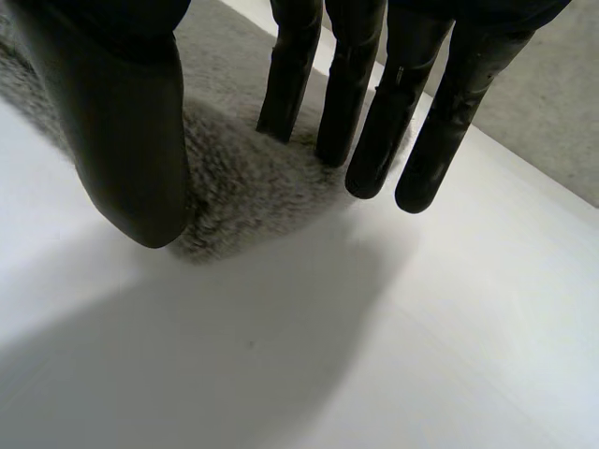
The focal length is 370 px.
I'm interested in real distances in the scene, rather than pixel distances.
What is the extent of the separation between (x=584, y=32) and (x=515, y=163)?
0.193m

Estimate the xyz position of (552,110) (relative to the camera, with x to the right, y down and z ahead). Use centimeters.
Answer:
(38.2, -16.5, 54.3)

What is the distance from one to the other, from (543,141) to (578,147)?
0.046 metres

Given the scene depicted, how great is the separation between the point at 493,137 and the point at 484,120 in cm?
3.3

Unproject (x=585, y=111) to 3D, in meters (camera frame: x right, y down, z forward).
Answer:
(0.415, -0.157, 0.523)

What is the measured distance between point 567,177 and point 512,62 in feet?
0.637

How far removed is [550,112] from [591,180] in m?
0.116

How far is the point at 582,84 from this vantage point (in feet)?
1.693

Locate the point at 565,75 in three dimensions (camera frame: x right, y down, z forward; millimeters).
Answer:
(386, -210, 523)

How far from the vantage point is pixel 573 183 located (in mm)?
555

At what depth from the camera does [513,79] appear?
0.559 m

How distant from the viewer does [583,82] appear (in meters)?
0.515

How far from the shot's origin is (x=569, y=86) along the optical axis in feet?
1.719

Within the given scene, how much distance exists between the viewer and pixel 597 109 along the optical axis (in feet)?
1.692

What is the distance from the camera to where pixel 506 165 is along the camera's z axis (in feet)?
1.644

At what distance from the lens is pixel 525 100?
0.558 meters

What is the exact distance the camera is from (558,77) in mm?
528
